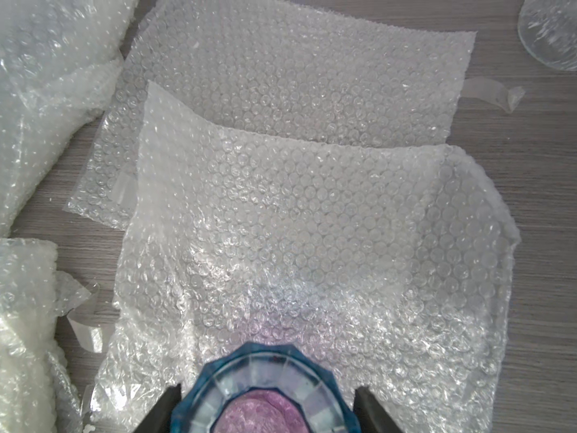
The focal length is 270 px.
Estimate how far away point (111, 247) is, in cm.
24.8
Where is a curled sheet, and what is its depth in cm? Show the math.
Position in the image: (341, 250)
Endpoints: (122, 252), (506, 321)
Size in pixels = √((506 - 122)² + (321 - 252)²) = 390 px
Real size ≈ 30.2 cm
Distance from the camera = focal length × real size / size in pixels = 270 × 30.2 / 390 = 20.9 cm
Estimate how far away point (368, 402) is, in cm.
8.2
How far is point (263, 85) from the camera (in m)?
0.26
